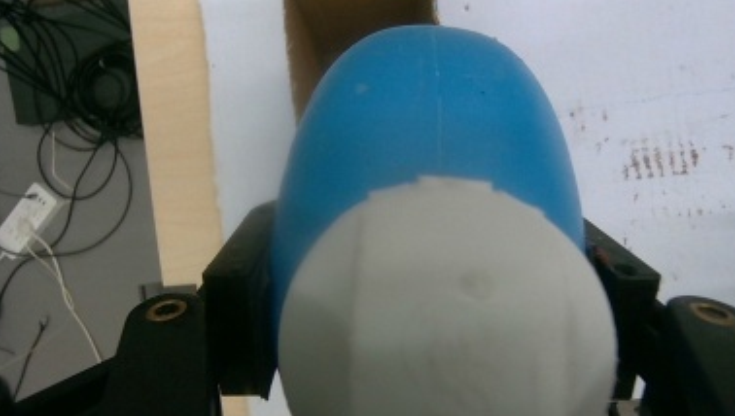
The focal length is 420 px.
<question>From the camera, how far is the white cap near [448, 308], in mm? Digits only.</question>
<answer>54</answer>
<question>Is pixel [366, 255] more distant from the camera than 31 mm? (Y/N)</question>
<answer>Y</answer>
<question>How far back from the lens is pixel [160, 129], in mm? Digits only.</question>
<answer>464</answer>
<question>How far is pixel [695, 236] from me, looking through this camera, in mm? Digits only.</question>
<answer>414</answer>
